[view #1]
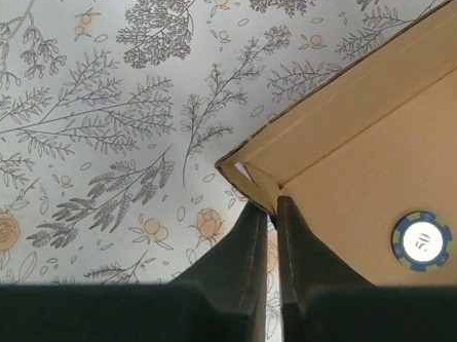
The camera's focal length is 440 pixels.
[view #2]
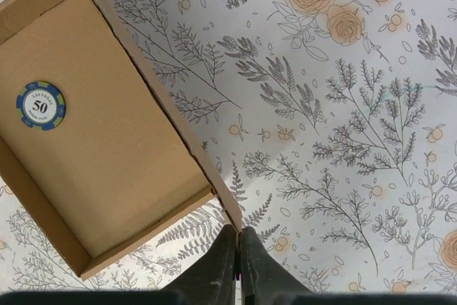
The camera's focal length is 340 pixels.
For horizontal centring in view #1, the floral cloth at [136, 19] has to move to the right.
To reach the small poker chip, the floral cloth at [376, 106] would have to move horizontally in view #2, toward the left.
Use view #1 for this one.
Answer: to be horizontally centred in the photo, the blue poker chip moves left.
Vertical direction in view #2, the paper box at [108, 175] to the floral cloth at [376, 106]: up.
